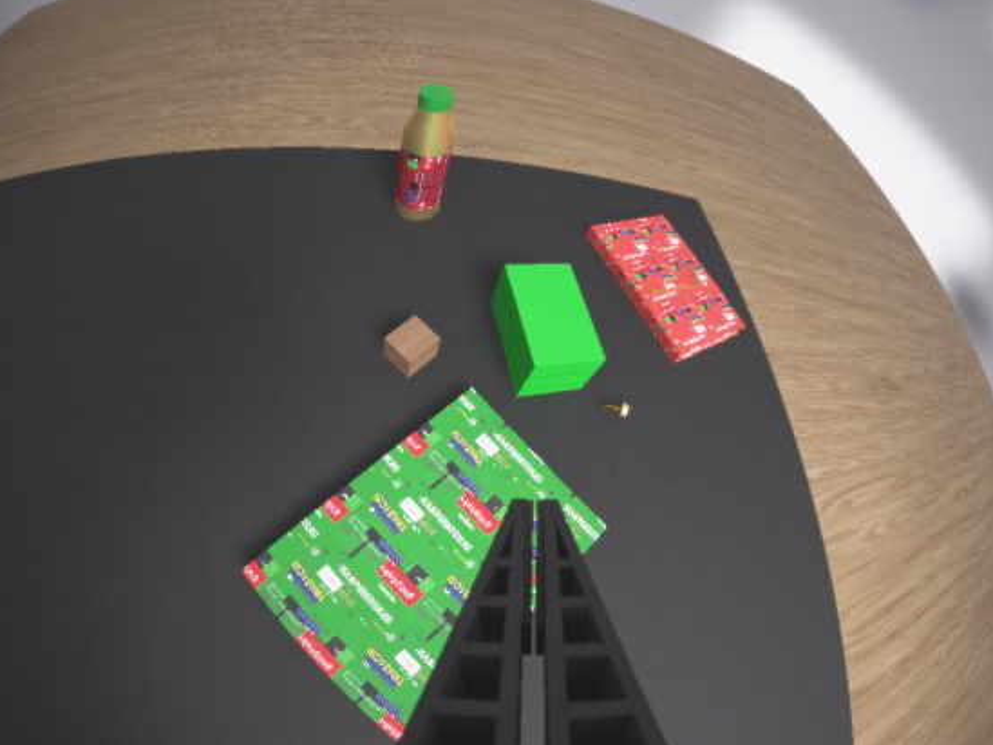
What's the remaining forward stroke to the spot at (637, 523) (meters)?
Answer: 0.215
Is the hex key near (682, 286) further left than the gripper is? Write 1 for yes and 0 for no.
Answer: 0
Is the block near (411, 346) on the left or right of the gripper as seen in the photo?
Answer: left
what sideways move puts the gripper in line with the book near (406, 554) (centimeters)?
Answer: left 8.7
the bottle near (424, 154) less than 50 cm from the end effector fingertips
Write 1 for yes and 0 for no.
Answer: 1
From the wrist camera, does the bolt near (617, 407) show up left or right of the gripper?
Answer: right
